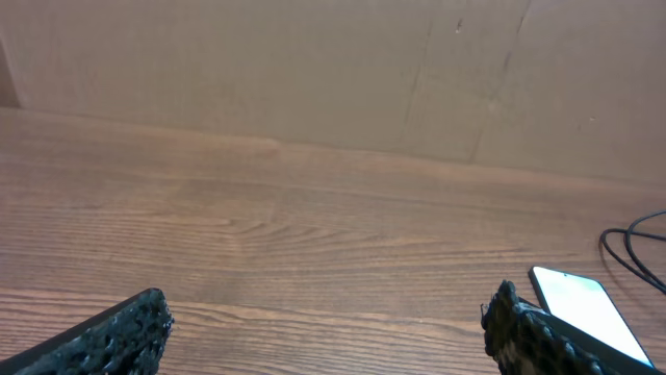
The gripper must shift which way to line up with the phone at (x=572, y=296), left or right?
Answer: right
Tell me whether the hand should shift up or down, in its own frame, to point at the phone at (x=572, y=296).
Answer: down
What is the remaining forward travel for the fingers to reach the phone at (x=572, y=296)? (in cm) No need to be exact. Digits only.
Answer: 20
